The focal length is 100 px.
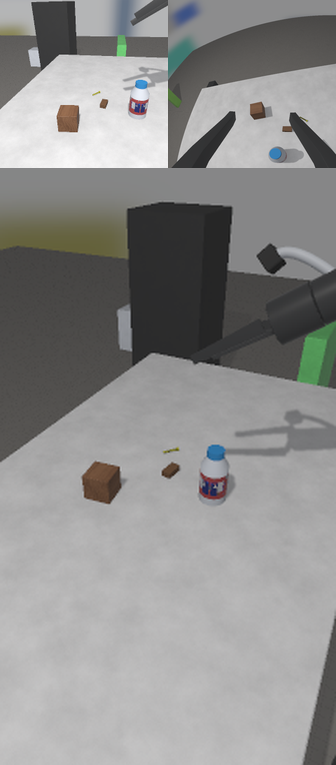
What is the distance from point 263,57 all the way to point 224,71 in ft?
2.759

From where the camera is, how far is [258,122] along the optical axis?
0.410 m

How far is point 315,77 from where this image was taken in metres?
0.457

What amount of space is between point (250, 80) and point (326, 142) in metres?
0.490

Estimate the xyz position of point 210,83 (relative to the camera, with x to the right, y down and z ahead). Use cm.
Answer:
(-63.7, -1.3, 152.6)

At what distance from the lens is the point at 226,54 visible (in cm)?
271.9

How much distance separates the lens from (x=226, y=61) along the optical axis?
7.880ft

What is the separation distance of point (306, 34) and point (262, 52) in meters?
1.236

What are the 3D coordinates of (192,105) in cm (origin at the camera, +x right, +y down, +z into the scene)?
(-111.1, 40.0, 170.2)

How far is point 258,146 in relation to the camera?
0.338 meters

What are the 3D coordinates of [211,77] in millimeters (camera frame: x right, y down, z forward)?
(-860, -129, 2114)

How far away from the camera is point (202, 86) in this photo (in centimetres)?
199.8

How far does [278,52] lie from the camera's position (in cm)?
192.1

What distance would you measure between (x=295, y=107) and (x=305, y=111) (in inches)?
1.74

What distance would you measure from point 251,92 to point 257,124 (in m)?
0.181

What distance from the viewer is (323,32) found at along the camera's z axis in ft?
6.558

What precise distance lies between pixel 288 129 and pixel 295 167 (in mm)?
142

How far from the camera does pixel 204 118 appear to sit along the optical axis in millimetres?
521
